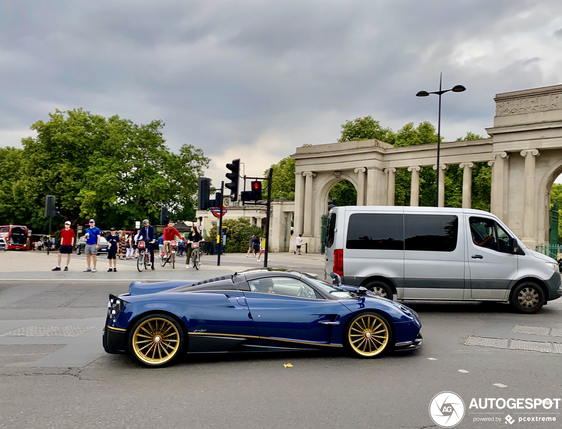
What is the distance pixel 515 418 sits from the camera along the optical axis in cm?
445

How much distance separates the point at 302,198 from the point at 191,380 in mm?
43228

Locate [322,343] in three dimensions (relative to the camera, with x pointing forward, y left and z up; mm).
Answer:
(6453, -529, -1646)

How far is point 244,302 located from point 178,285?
64.2 inches

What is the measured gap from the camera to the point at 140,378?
5641 mm

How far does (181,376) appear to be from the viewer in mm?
5715

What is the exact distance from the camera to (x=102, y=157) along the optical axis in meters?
47.6

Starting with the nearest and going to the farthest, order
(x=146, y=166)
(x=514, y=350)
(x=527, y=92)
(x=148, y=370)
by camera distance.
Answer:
(x=148, y=370), (x=514, y=350), (x=527, y=92), (x=146, y=166)

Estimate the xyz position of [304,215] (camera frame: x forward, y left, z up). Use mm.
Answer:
(47781, -2246, -52)

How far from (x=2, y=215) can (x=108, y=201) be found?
24438 mm

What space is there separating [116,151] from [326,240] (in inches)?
1545

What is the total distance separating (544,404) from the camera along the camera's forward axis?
4.80 meters

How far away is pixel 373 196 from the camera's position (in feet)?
143

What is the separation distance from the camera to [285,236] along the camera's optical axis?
48906mm

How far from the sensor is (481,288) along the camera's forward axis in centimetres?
1053

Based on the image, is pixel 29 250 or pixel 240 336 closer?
pixel 240 336

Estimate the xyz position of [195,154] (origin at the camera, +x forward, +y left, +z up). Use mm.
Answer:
(52750, 8937, 6285)

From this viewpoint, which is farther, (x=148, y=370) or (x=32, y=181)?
(x=32, y=181)

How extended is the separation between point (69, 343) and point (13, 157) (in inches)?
2433

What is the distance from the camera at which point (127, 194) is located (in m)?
46.8

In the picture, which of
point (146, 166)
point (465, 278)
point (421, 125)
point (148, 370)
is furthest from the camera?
point (421, 125)

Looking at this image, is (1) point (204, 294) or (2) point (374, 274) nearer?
(1) point (204, 294)

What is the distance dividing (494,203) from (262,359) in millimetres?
33511
